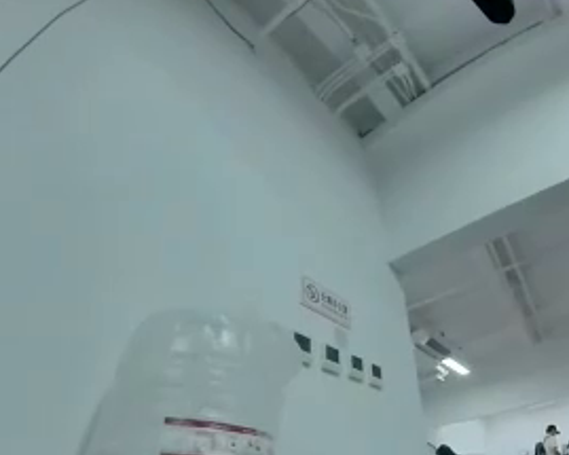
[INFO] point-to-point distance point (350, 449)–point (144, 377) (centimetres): 74
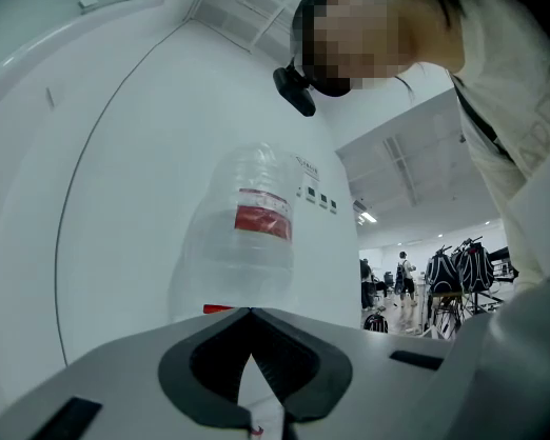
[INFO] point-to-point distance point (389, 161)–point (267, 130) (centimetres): 386
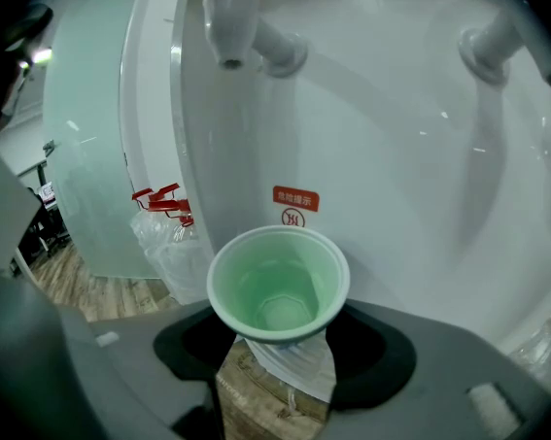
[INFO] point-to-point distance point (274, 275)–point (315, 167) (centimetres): 7
